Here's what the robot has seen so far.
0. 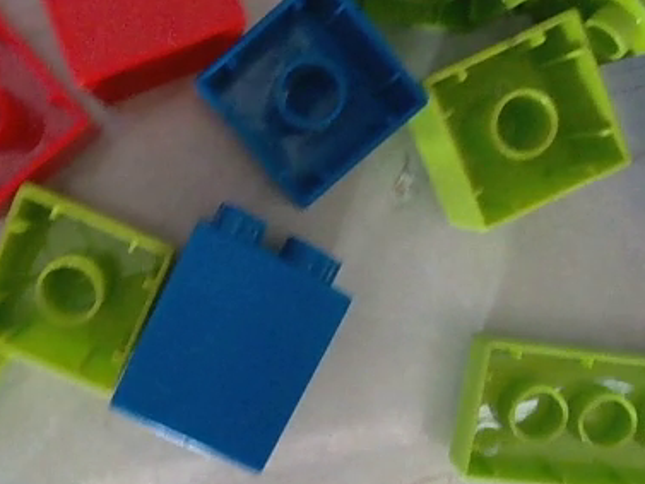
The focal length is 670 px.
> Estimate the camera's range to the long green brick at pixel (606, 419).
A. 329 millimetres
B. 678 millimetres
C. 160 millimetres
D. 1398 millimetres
C.
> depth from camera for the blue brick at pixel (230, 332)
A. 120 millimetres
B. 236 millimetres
A.
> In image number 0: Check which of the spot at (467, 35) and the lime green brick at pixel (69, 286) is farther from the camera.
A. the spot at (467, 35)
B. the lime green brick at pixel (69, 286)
A.
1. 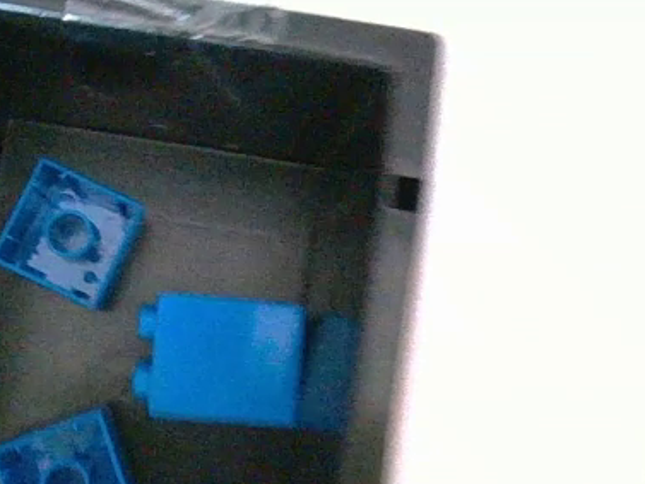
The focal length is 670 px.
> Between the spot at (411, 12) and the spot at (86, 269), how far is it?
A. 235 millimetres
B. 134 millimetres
B.
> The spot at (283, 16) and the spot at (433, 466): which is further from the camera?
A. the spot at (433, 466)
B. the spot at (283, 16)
A.
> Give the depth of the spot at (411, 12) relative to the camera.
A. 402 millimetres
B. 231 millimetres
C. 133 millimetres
B.
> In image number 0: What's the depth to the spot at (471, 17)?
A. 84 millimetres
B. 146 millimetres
B.
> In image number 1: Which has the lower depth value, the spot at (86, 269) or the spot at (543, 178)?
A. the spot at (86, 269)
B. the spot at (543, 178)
A.
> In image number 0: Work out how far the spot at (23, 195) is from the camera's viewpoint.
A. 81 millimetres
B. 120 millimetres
B.
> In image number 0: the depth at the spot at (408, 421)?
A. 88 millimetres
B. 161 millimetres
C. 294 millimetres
B.
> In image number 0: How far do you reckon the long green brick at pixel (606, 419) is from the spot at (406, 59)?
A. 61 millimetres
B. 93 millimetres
B.
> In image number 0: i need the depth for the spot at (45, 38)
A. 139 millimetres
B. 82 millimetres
A.
